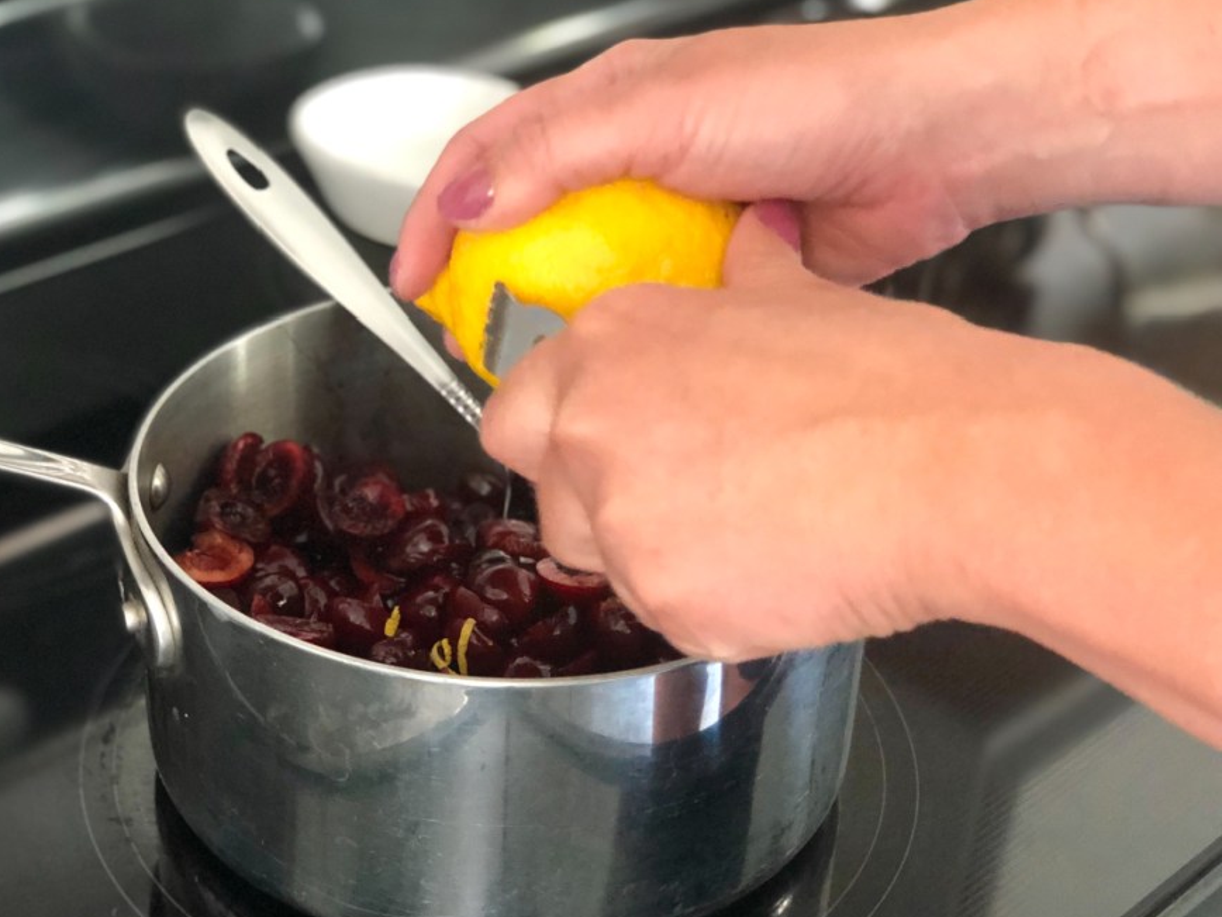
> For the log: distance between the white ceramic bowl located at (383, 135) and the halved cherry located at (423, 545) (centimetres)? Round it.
24
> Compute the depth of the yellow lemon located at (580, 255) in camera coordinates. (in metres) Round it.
0.62
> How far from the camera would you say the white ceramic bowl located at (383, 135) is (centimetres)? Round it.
89
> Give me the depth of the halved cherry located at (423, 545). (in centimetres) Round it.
69
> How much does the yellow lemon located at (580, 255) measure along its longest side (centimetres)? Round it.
8
